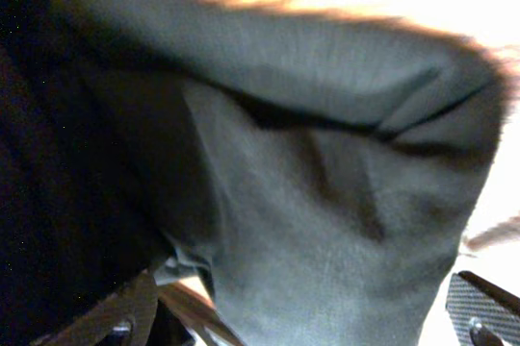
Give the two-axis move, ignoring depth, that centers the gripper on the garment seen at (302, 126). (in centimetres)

0.0cm to the right / 4.4cm up

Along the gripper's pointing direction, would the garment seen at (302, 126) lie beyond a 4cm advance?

No

